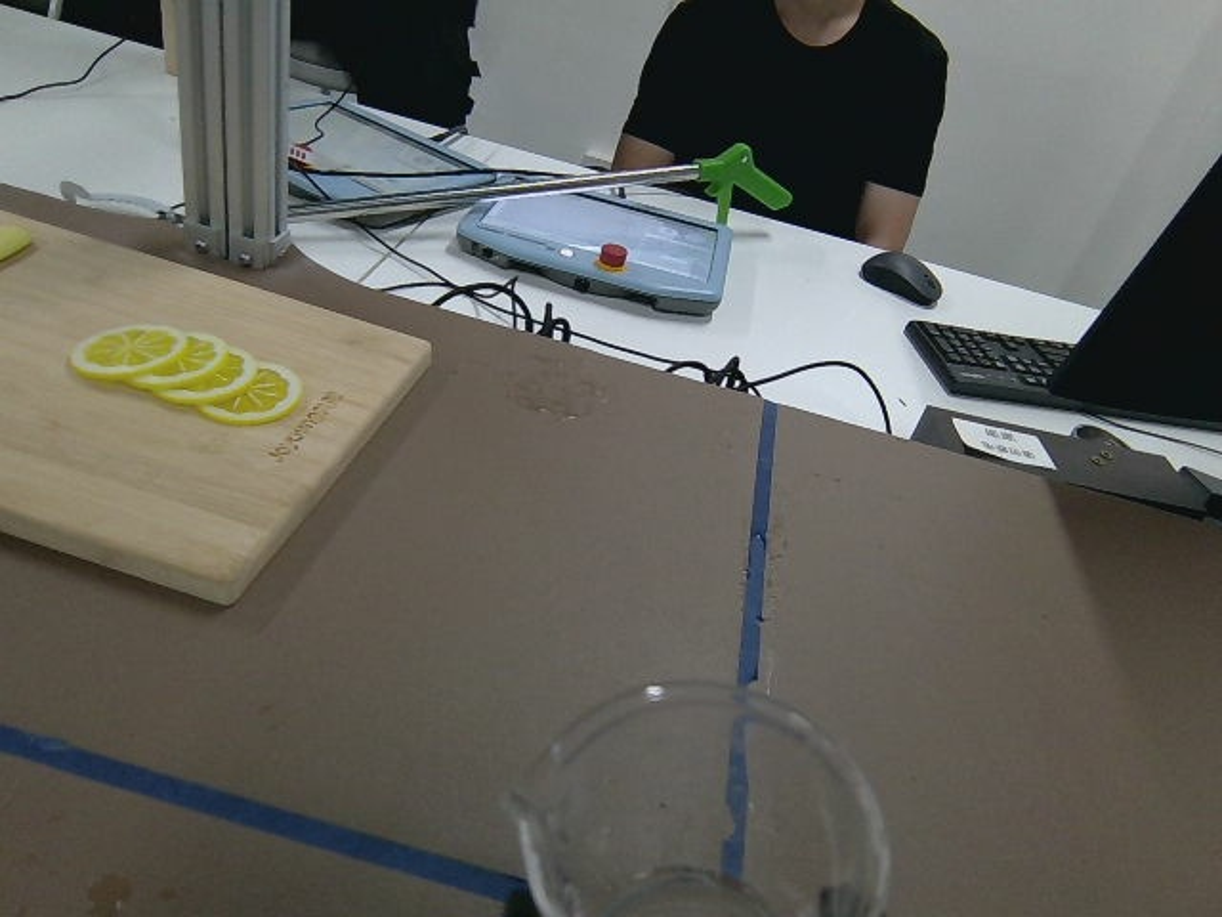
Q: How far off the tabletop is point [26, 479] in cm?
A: 2 cm
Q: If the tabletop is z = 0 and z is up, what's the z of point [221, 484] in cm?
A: 2 cm
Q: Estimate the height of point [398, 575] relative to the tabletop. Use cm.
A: 0 cm
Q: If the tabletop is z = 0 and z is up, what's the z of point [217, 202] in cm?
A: 5 cm
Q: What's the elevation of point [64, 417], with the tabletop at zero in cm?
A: 2 cm
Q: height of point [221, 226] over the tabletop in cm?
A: 3 cm
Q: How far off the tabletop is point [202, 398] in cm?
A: 3 cm
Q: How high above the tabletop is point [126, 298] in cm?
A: 2 cm
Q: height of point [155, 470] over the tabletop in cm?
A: 2 cm
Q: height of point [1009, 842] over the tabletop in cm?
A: 0 cm
